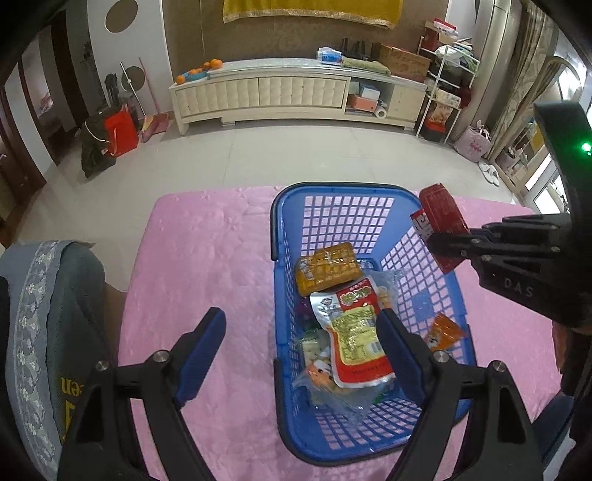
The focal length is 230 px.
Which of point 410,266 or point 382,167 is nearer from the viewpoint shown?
point 410,266

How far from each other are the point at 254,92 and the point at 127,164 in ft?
3.102

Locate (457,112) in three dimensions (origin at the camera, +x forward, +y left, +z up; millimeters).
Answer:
(1153, -1179, 1023)

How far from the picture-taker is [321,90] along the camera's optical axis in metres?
1.146

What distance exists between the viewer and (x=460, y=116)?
1.182 m

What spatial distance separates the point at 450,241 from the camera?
0.460 feet

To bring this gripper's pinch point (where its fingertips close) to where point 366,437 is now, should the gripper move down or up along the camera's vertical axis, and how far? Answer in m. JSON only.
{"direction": "down", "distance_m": 0.122}

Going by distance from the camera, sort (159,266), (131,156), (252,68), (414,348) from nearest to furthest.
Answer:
(414,348), (159,266), (252,68), (131,156)

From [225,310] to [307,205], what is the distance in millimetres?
173

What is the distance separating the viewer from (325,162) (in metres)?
1.127

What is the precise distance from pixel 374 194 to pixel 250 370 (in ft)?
0.843

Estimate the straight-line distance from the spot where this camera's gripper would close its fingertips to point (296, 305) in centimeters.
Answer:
16.6

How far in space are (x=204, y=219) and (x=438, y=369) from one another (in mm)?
378

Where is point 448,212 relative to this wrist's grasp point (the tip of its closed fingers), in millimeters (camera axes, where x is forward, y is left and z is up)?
(13, -113, 62)

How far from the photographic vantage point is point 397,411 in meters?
0.177

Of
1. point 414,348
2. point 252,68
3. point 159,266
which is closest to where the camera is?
point 414,348

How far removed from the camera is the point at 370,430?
0.481 feet

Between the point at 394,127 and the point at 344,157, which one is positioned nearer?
the point at 344,157

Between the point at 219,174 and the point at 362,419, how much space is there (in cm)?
113.2

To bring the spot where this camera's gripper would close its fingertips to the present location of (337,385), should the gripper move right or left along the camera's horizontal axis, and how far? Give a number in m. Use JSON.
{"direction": "right", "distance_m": 0.033}

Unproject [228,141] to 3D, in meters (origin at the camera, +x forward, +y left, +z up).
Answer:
(1.199, 0.422, 0.639)

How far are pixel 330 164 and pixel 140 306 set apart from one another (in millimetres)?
1077

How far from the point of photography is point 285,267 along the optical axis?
195mm

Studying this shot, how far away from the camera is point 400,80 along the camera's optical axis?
1.064 meters

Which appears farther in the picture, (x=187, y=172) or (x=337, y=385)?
(x=187, y=172)

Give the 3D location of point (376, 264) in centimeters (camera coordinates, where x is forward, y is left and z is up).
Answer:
(33.4, -11.7, -2.4)

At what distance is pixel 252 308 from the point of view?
0.288 m
